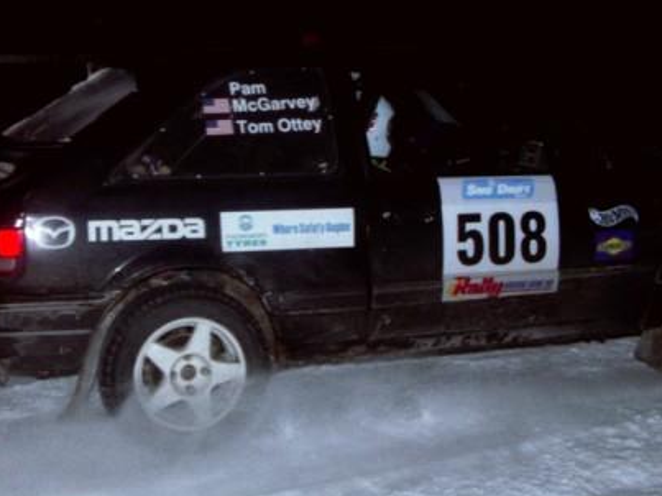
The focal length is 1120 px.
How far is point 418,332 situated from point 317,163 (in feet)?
3.19

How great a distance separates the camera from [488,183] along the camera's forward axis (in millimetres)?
5328

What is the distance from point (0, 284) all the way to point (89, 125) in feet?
2.57

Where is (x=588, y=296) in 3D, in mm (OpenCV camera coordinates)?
(1302, 244, 5615)

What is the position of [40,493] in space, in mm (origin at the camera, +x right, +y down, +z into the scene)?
(-1177, 994, 4604)

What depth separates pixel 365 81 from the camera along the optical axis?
17.4 ft

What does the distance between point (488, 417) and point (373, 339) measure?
2.23 feet

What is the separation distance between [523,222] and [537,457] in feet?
3.78

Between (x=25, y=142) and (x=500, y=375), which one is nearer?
(x=25, y=142)

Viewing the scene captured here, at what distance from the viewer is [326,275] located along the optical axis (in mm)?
5184

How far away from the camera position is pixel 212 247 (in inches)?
196

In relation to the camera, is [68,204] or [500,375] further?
[500,375]

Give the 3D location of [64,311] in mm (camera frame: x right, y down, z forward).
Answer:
(-1141, 270, 4849)

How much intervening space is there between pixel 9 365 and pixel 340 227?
5.17 feet

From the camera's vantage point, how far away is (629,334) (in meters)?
5.80

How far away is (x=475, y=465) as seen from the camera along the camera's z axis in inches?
190

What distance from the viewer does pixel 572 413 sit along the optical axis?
5.44 meters

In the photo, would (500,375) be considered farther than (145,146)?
Yes

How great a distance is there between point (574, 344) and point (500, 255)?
120 cm

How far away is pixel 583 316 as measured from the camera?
565cm

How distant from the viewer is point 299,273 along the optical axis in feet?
16.9
